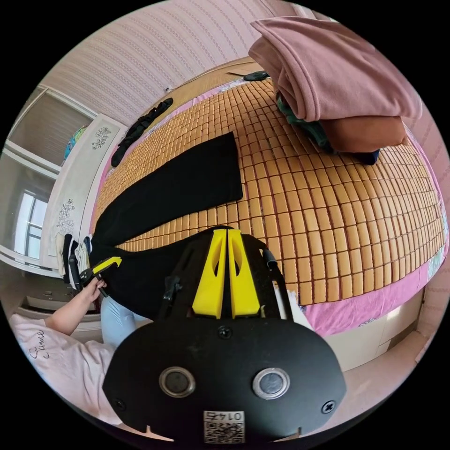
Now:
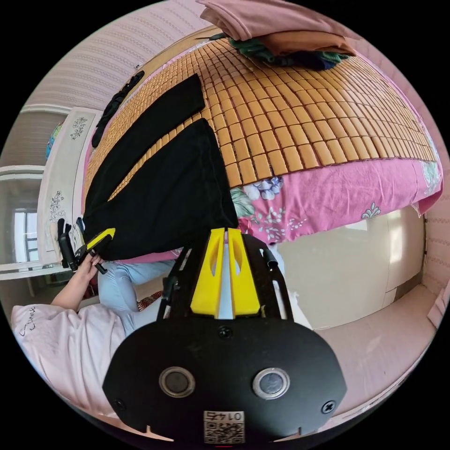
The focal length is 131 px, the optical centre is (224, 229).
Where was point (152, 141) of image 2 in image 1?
[178, 212]
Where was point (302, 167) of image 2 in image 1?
[324, 300]
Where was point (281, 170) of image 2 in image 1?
[307, 301]
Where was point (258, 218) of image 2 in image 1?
hidden
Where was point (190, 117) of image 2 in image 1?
[224, 204]
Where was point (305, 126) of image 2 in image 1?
[341, 256]
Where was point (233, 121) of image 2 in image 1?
[273, 232]
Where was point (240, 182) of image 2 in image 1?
hidden
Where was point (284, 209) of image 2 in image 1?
hidden
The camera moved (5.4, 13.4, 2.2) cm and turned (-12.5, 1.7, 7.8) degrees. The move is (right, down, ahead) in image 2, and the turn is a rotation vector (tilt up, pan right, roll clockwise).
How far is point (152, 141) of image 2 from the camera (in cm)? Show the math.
Same point in image 1: (178, 212)
Lens distortion: too large to triangulate
Estimated depth ≈ 25.9 cm
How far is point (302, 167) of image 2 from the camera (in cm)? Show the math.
Same point in image 1: (324, 300)
Lens distortion: too large to triangulate
Estimated depth ≈ 14.6 cm
